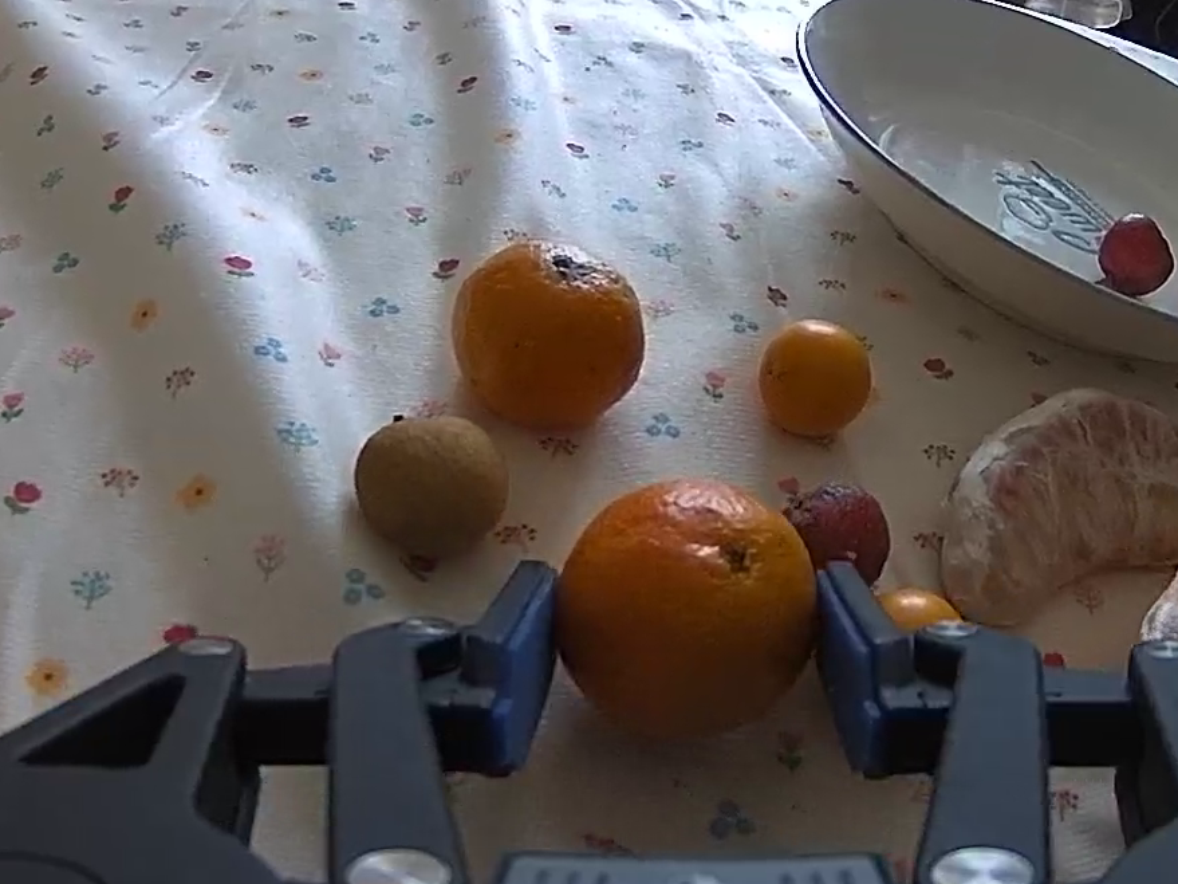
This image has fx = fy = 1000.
Scanning the picture right to left like Arabic text, which would you reach first, the brown fruit near [430, 479] or the dark red fruit near [839, 521]?
Answer: The dark red fruit
If a person described the brown fruit near [430, 479] as being to the left of the orange near [684, 600] here, did they get it right?
Answer: Yes
